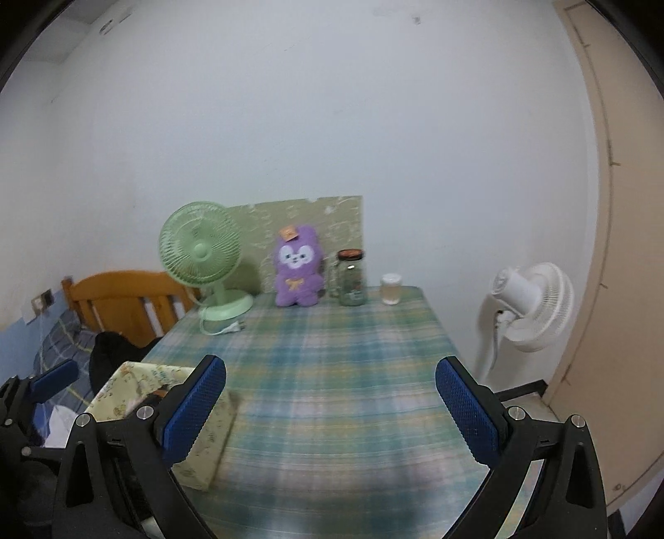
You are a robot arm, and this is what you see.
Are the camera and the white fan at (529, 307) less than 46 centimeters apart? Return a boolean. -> False
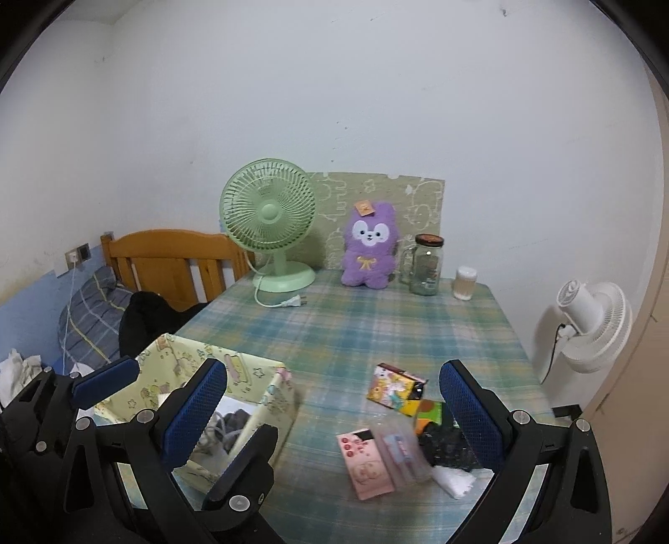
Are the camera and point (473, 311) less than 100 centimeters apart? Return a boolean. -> True
